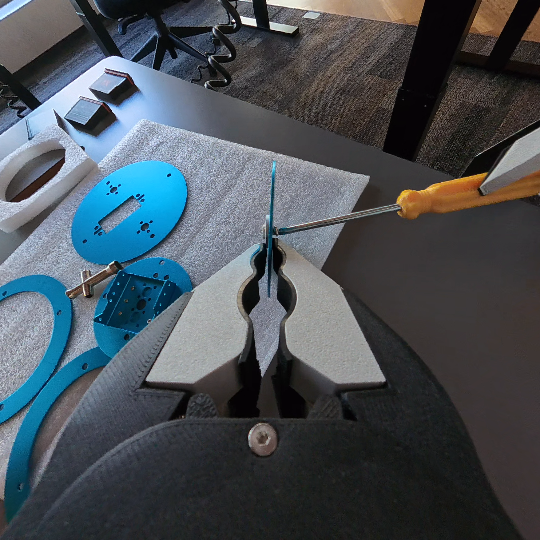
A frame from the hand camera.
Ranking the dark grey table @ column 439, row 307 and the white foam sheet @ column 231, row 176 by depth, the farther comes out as the white foam sheet.
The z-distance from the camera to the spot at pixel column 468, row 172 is 14.6 cm.
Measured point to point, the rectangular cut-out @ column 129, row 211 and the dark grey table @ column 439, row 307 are 26.8 cm apart.
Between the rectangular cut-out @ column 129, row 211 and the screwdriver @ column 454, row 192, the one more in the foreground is the screwdriver.
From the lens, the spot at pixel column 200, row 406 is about 5.9 cm away.
